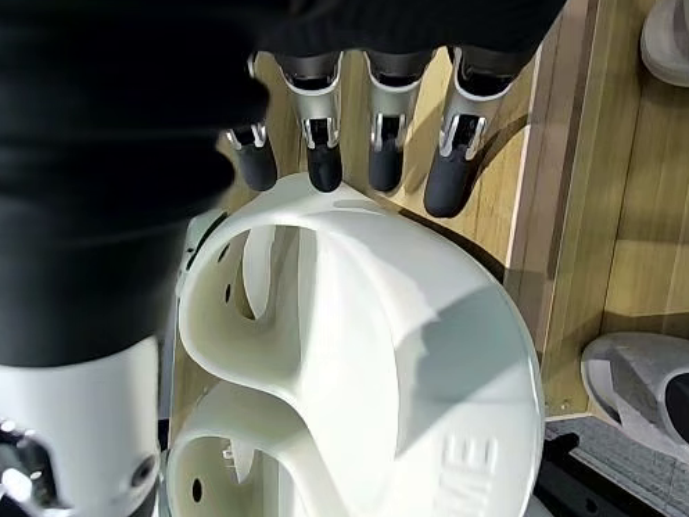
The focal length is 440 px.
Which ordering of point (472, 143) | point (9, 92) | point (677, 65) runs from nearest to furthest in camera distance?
point (9, 92), point (472, 143), point (677, 65)

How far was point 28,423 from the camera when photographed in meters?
0.07

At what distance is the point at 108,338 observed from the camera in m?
0.07

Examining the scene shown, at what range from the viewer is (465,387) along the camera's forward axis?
12.7cm

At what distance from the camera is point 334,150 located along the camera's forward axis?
0.524 feet

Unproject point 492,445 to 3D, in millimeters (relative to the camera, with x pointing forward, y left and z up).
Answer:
(127, -42, -53)

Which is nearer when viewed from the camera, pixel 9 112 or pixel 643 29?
pixel 9 112

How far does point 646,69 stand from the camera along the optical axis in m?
0.42

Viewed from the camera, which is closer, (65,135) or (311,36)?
(65,135)

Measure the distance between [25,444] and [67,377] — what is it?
0.044 ft

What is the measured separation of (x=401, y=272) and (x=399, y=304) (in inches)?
0.41

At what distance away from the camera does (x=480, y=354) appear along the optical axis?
129 mm

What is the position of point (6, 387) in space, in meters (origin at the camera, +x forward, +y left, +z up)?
(0.063, 0.049, -0.019)

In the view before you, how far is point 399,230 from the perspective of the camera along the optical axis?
0.15 metres

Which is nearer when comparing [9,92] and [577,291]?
[9,92]

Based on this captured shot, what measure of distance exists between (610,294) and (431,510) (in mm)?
394

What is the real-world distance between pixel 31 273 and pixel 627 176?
1.668 ft

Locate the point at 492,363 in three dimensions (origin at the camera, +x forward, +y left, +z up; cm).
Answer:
(12.7, -4.3, -3.0)

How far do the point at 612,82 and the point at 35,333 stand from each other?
494 millimetres

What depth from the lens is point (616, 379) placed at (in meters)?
0.37

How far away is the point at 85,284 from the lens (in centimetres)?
6.0

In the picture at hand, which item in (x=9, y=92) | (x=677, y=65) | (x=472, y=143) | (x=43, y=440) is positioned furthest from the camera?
(x=677, y=65)

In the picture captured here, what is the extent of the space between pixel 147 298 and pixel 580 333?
1.542 feet
